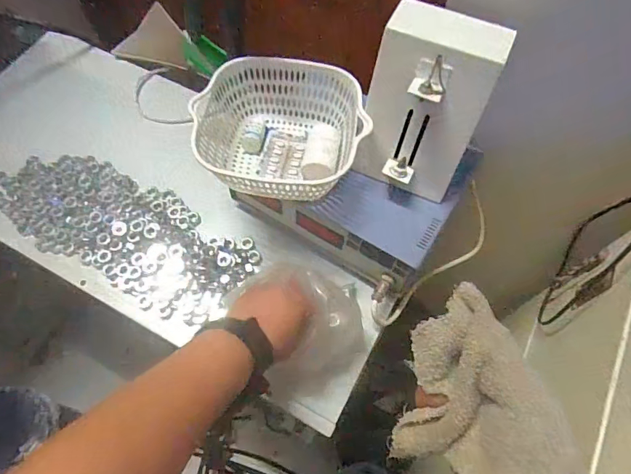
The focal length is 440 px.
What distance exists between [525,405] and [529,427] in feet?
0.04

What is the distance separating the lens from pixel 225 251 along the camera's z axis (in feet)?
1.76

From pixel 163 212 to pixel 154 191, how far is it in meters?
0.04

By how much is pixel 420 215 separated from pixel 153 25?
0.53 metres

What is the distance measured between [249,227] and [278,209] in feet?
0.22

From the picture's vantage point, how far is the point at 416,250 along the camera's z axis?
1.514 feet

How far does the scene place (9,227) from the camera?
56.5 cm

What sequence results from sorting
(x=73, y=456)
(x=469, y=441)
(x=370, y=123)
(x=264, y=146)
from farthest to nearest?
(x=264, y=146) > (x=370, y=123) > (x=469, y=441) > (x=73, y=456)

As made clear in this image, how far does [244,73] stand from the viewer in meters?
0.49

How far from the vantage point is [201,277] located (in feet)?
1.72

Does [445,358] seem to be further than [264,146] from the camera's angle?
No

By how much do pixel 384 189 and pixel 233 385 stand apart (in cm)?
26.7

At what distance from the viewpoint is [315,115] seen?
52.3 centimetres

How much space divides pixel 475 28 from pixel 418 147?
0.12 m

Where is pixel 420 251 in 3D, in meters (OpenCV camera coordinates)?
(0.111, 0.016, 0.461)

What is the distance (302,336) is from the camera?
0.41 meters

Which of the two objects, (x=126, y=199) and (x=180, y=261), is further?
(x=126, y=199)

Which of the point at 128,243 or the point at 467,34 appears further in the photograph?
the point at 128,243

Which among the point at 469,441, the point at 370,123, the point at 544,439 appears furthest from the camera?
the point at 370,123

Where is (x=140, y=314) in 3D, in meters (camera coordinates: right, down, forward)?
(-0.210, 0.093, 0.526)

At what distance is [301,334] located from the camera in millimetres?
412

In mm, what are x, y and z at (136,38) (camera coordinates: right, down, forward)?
(-286, -317, 700)

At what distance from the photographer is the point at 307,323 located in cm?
41.6
